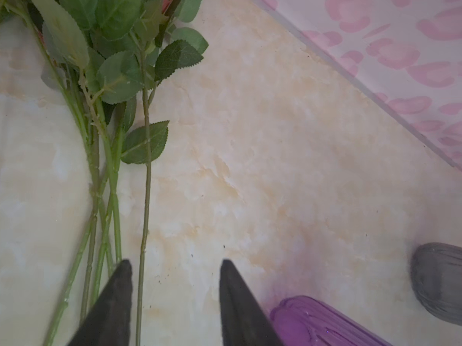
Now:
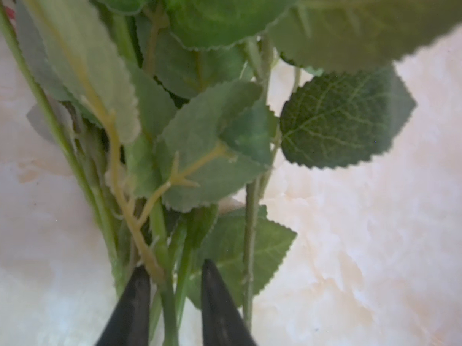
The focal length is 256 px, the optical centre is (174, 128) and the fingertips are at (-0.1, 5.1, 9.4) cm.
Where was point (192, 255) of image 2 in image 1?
[122, 136]
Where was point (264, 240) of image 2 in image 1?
[153, 130]
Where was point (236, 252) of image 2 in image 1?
[145, 138]
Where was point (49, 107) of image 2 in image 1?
[52, 71]
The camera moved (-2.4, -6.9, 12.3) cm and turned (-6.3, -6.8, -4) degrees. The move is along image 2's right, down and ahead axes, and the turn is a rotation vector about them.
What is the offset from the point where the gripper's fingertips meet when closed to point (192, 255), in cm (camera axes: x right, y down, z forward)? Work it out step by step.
Match in image 1: (122, 136)
Lens distortion: small
Without the rotation = (122, 136) rotated by (6.3, 6.8, 4) degrees = (153, 105)
Parallax in y = 105 - 255 = -150 px
Pixels from centre = 105 - 128 = -23 px
Depth = (focal length * move down - pixels from centre * move ahead) / parallax = (256 * (-6.9) - (-23) * 12.3) / (-150) = (-1766.4 - (-282.9)) / (-150) = -1483.5 / (-150) = 9.9 cm
Right of the camera: about 0.7 cm
Down from the camera: about 4.6 cm
From the fingertips = (right, down, depth) - fingertips = (0.7, 4.6, 9.9) - (-0.1, 5.1, 9.4) = (0.8, -0.5, 0.5) cm
Would closing now pinch that exact spot? maybe
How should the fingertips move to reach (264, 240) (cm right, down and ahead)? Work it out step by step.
Match in image 1: (153, 130)
Lens distortion: small
Without the rotation = (153, 130) rotated by (6.3, 6.8, 4) degrees = (184, 101)
Parallax in y = 101 - 240 = -139 px
Pixels from centre = 101 - 128 = -27 px
Depth = (focal length * move down - pixels from centre * move ahead) / parallax = (256 * (-6.9) - (-27) * 12.3) / (-139) = (-1766.4 - (-332.1)) / (-139) = -1434.3 / (-139) = 10.3 cm
Right of the camera: about 3.7 cm
Down from the camera: about 4.3 cm
From the fingertips = (right, down, depth) - fingertips = (3.7, 4.3, 10.3) - (-0.1, 5.1, 9.4) = (3.8, -0.8, 0.9) cm
Would closing now pinch that exact spot? maybe
